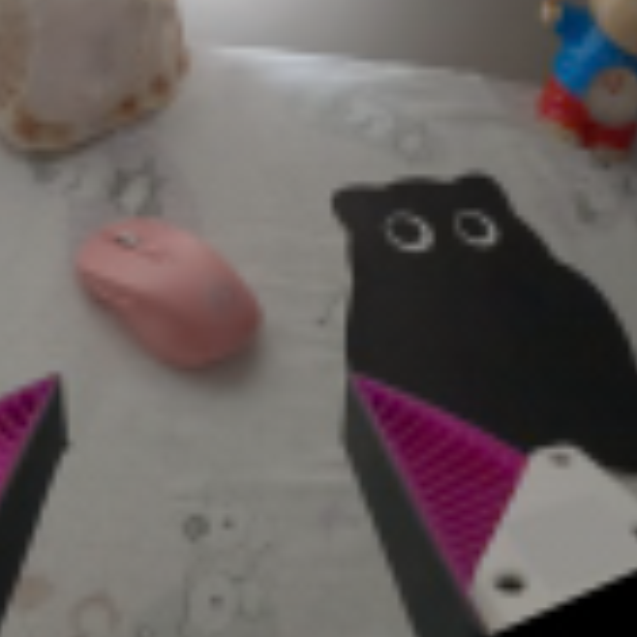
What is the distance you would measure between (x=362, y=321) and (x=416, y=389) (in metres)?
0.053

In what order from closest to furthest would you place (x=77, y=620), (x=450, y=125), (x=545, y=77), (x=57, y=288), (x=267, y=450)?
(x=77, y=620) → (x=267, y=450) → (x=57, y=288) → (x=450, y=125) → (x=545, y=77)

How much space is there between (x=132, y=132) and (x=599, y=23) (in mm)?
427

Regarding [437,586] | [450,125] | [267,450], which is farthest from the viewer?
[450,125]

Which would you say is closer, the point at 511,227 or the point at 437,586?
the point at 437,586

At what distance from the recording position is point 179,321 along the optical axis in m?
0.294

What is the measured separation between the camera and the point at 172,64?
455 millimetres

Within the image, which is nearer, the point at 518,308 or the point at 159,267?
the point at 159,267

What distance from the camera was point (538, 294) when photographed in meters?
0.402

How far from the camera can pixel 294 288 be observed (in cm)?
36.1

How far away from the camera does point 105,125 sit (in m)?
0.393

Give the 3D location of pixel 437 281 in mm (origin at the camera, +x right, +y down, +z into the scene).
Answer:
(79, -22, 389)

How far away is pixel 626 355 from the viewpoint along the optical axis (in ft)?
1.266

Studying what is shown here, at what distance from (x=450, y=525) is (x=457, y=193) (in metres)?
0.386

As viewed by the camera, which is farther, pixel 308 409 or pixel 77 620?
pixel 308 409

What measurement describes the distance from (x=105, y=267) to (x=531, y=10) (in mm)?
741

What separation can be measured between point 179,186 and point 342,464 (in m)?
0.217

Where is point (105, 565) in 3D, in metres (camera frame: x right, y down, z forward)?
(-0.087, 0.117, 0.238)

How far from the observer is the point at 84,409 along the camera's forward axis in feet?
0.915

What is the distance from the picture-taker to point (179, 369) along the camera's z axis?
30.8cm

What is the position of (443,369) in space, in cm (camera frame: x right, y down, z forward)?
(7.5, 3.3, 34.8)

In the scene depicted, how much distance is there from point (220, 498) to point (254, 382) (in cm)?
6.9

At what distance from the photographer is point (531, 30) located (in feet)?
2.530
